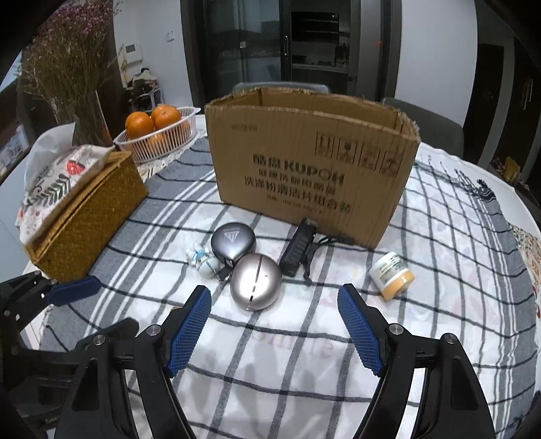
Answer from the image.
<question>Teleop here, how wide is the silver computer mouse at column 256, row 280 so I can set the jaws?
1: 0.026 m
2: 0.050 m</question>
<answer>2: 0.050 m</answer>
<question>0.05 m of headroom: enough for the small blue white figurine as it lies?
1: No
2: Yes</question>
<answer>2: Yes</answer>
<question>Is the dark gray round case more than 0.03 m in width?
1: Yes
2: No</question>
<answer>1: Yes</answer>
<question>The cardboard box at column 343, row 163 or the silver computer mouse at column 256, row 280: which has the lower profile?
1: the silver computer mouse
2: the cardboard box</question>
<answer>1: the silver computer mouse</answer>
